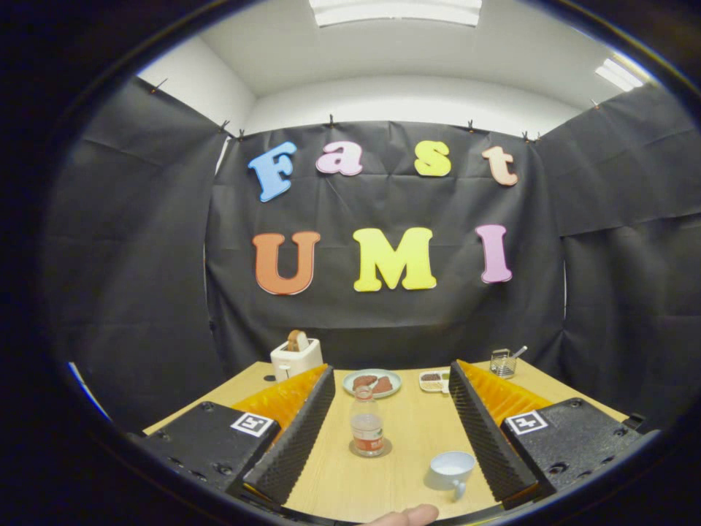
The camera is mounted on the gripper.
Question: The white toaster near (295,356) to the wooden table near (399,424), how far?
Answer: Roughly 37.4 cm.

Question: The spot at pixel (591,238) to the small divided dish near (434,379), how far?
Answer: Roughly 104.1 cm.

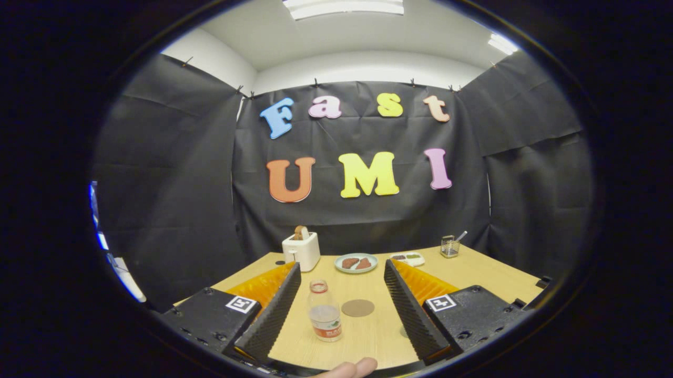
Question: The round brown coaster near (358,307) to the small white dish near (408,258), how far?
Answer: Roughly 41.0 cm.

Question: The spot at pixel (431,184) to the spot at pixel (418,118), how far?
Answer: Roughly 54.4 cm.

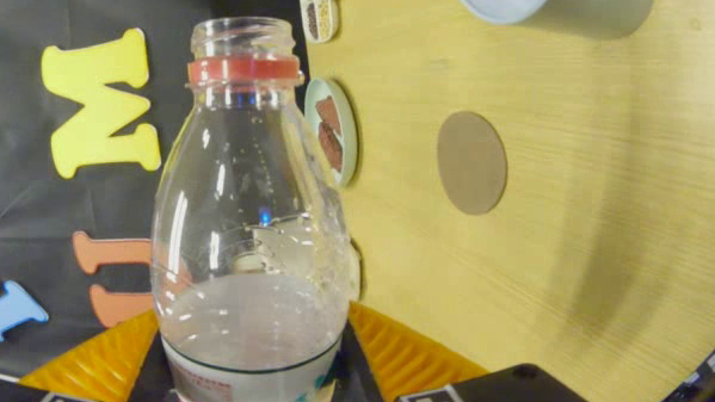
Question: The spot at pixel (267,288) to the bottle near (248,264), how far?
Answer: Roughly 1.0 cm.

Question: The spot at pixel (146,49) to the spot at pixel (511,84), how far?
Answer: Roughly 75.4 cm.

